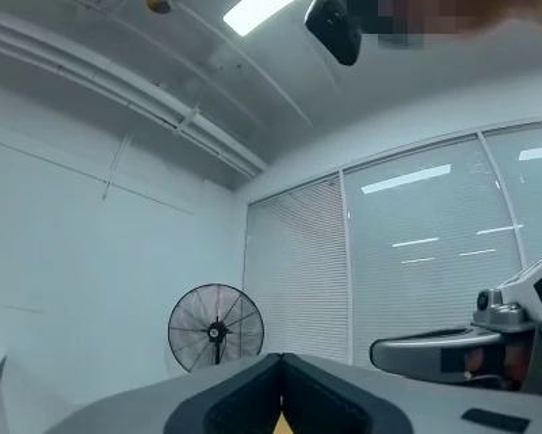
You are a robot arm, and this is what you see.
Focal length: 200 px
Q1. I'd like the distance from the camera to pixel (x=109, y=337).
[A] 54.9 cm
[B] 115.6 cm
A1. B

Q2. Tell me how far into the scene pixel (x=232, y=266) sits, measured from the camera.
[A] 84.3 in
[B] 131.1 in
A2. A

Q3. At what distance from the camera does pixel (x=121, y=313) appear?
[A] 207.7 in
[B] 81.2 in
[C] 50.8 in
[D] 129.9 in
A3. C

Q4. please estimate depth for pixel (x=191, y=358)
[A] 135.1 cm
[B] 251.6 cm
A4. A

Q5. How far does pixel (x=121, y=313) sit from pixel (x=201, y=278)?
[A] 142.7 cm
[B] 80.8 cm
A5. B

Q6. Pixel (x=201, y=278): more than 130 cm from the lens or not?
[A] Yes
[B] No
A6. A

